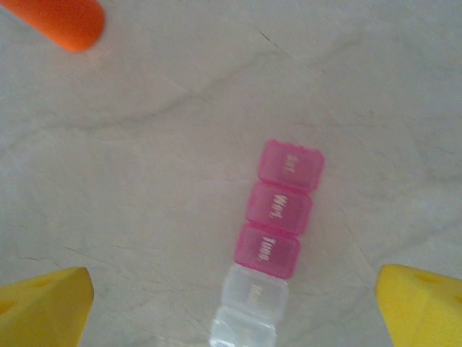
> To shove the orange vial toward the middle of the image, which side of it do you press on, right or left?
left
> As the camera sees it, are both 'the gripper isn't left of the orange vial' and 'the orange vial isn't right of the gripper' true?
yes
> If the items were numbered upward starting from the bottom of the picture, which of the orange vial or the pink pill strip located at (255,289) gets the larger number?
the orange vial
